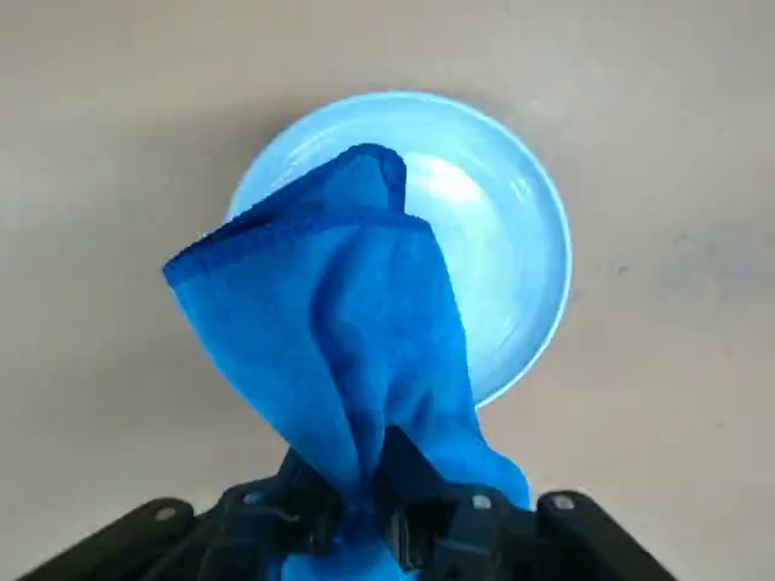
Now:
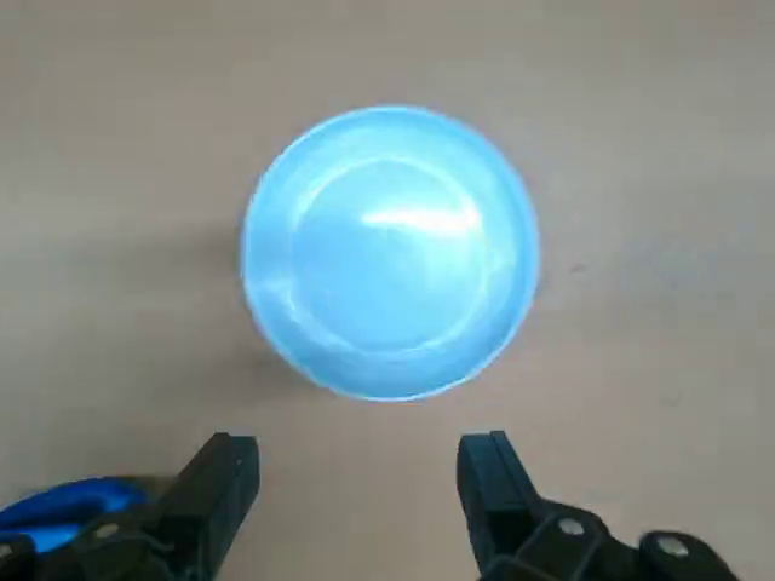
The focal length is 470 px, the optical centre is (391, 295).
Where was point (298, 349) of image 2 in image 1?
hidden
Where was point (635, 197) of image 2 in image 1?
[705, 182]
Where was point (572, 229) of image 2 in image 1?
[619, 225]
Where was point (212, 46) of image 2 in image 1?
[160, 21]
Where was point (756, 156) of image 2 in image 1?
out of view
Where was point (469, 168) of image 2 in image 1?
[489, 161]
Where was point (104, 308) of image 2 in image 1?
[91, 332]
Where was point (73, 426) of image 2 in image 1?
[82, 445]
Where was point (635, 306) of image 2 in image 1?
[693, 312]
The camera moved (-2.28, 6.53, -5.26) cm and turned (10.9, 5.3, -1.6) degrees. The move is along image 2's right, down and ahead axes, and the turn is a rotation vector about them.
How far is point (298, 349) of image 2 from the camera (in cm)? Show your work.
Same point in image 1: hidden, so can't triangulate
Estimated depth ≈ 32.8 cm
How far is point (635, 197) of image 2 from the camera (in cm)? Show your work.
Same point in image 1: (705, 182)
Lens distortion: small
Corrected for the turn = (705, 182) rotated by (-10.9, -5.3, 1.6) degrees = (641, 285)
Shift in y = 285 - 197 = 88 px
Pixels from centre = 285 - 295 = -10 px
Depth = (focal length * move down - pixels from centre * move ahead) / shift = (470 * 6.53 - (-10) * (-5.26)) / 88 = (3069.1 - 52.6) / 88 = 3016.5 / 88 = 34.3 cm
